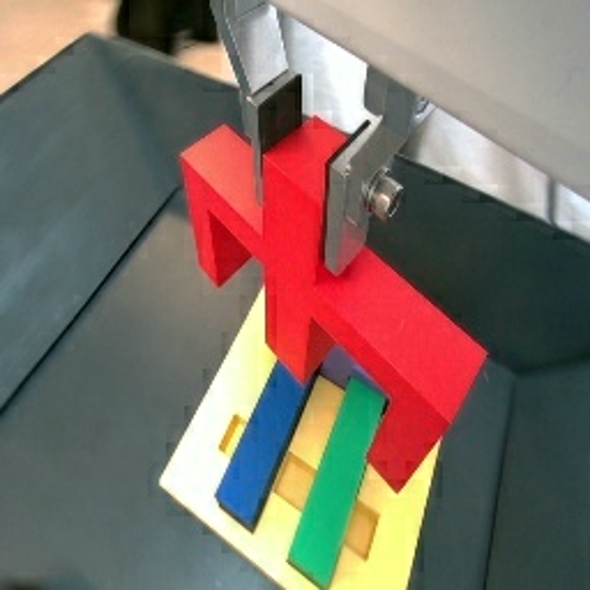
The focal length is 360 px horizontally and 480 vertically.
Distance from camera to the spot at pixel (485, 432) minus distance to the green block seen at (335, 478): what is it? Report lengths in millimeters. Number only.
Answer: 97
Distance from camera: which is greater, the spot at pixel (397, 554) or the spot at pixel (533, 450)?
Answer: spot at pixel (533, 450)
What distance separates the blue block seen at (268, 441) from the camera? Report lengths in millimeters. Number only.
Answer: 331
Range to the spot at pixel (222, 528)? Report lengths in millimeters. Number only.
Answer: 324
